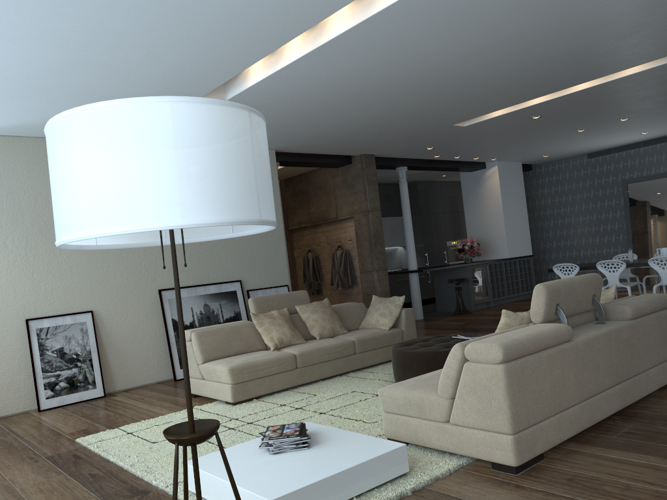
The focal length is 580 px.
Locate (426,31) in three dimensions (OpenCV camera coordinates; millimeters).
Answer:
(754, -1763, 4660)

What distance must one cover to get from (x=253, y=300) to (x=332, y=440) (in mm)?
3170

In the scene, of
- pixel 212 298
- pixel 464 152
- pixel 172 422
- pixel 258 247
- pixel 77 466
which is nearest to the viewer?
pixel 77 466

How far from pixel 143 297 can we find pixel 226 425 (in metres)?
2.98

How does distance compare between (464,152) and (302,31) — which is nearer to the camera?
(302,31)

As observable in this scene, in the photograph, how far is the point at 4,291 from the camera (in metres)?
6.14

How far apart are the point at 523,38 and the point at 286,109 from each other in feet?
8.58

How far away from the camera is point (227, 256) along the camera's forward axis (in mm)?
7884

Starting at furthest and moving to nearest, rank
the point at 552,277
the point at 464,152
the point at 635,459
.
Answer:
the point at 552,277
the point at 464,152
the point at 635,459

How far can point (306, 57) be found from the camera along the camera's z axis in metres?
4.94

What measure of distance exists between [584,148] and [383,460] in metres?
10.4

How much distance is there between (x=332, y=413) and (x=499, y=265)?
8.31 meters

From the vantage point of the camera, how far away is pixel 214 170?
165 centimetres

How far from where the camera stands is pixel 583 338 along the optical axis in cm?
359

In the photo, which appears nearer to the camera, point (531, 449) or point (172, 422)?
point (531, 449)

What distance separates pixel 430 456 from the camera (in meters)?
3.42

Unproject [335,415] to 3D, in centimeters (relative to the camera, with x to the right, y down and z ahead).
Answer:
(1, 131, 458)

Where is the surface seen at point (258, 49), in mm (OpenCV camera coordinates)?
(-601, -1613, 4653)

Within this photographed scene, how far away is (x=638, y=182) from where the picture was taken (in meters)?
11.7

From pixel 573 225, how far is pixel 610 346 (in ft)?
32.3

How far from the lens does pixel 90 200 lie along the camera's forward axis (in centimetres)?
159

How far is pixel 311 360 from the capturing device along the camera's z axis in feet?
19.3

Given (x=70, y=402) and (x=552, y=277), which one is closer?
(x=70, y=402)
